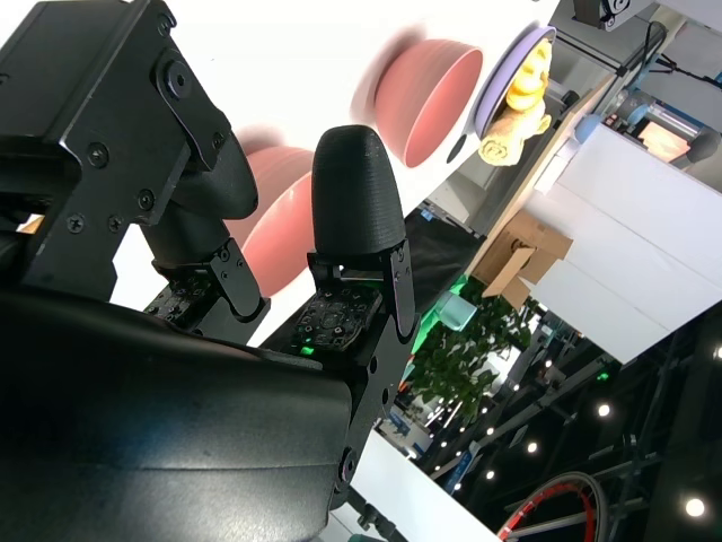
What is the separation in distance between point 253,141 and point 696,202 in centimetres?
208.2

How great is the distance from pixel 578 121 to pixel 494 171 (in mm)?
386

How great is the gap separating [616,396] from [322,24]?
192.82 inches

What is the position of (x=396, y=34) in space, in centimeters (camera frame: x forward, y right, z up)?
(37.6, 2.7, 20.4)

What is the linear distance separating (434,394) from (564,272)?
1944 millimetres

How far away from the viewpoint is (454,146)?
71.0 cm

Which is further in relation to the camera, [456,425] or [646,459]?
[456,425]

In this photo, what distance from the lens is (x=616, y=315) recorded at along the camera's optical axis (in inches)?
86.30

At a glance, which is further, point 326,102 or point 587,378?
point 587,378

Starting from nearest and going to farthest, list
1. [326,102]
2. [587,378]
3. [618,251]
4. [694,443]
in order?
[326,102]
[618,251]
[694,443]
[587,378]

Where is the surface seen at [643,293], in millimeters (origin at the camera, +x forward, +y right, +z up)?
(2069, 1311, -88)

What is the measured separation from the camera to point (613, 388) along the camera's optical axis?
174.16 inches

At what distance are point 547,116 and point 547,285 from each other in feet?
5.709

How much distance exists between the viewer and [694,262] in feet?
6.200

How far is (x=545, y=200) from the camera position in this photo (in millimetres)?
2127

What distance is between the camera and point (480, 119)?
666mm

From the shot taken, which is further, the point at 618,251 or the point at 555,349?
the point at 555,349

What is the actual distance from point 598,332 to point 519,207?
0.810 meters

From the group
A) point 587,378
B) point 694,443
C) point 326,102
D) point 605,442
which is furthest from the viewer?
point 587,378

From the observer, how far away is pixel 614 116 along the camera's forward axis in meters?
2.473

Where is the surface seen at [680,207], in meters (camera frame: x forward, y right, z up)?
(1.837, 1.322, 0.280)

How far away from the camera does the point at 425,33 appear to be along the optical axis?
0.420 meters

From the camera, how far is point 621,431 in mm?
3958
